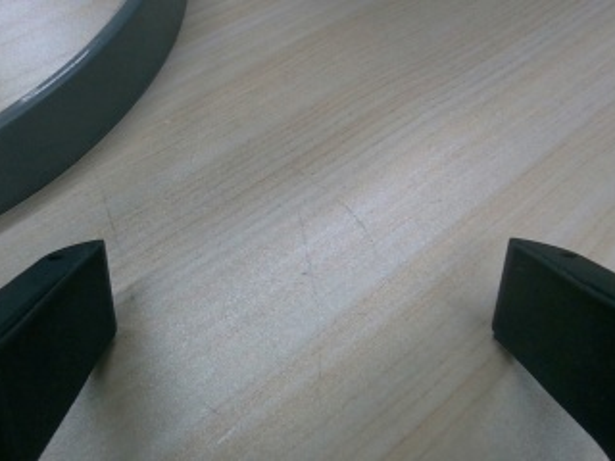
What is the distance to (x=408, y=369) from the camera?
0.319 feet

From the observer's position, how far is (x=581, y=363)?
0.240 ft

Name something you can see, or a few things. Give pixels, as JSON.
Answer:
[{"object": "grey ring", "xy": [10, 145]}]

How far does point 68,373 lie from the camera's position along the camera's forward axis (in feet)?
0.22

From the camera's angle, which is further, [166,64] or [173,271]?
[166,64]

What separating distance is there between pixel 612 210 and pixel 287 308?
3.74 inches

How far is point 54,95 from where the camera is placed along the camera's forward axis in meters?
0.10

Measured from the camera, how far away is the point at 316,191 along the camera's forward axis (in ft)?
0.39

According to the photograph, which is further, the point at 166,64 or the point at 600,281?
the point at 166,64

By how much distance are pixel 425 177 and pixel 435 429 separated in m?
0.07

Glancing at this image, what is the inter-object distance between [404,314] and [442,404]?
0.070 ft

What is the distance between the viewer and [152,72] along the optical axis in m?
0.13

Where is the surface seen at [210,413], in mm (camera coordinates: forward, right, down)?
(89, -21, 40)

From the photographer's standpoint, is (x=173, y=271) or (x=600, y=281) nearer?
(x=600, y=281)

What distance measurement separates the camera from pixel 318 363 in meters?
0.10

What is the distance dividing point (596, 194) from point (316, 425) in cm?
10.2

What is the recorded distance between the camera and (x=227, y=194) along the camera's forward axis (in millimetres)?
114

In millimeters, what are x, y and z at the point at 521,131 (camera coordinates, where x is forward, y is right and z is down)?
(134, 65, -30)
